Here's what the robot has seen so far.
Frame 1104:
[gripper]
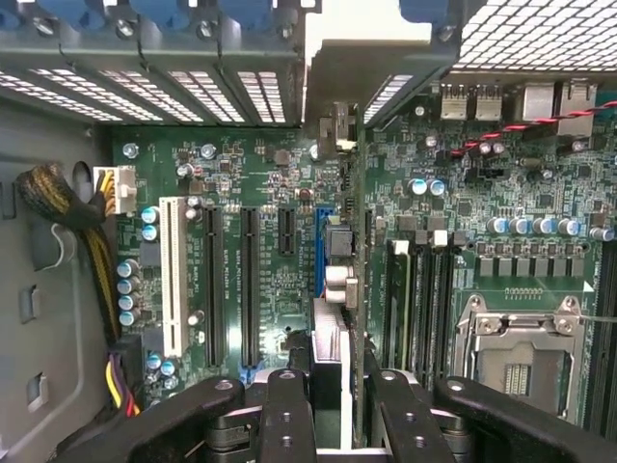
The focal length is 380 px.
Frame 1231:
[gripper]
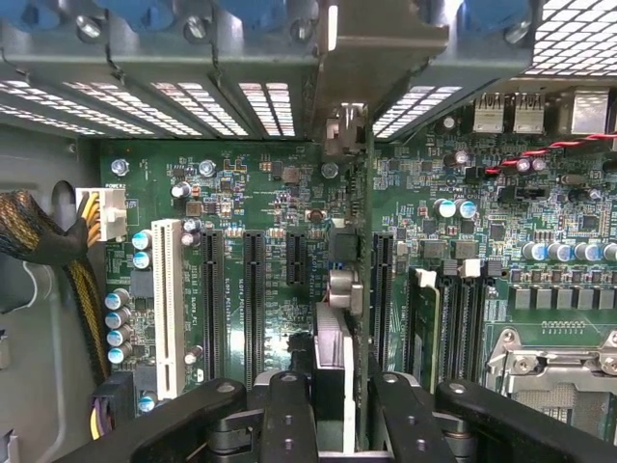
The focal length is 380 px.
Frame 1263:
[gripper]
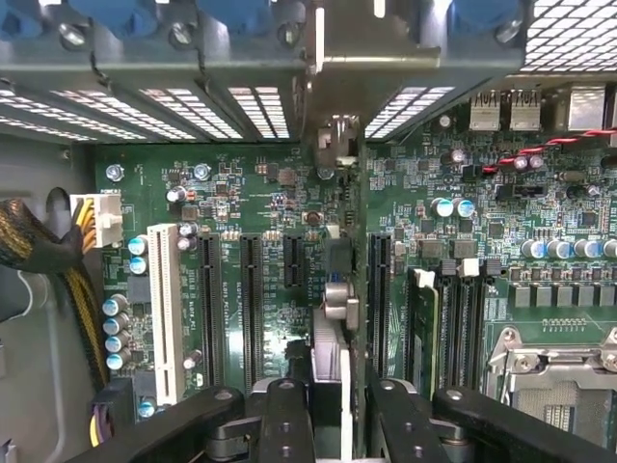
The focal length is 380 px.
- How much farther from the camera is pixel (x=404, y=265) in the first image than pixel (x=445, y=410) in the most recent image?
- 91 mm
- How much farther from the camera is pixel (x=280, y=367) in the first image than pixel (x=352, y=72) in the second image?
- 137 mm
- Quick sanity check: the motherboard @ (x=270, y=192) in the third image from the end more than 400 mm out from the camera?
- no
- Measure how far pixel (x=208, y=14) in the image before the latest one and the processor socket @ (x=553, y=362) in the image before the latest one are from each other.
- 214 mm
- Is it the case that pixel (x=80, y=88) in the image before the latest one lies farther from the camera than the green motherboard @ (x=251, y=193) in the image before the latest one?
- no
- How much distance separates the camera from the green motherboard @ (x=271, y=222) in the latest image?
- 184 mm
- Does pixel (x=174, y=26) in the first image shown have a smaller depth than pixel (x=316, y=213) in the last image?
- yes
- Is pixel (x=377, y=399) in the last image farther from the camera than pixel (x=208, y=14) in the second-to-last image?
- yes
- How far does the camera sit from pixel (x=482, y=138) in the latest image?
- 178 mm
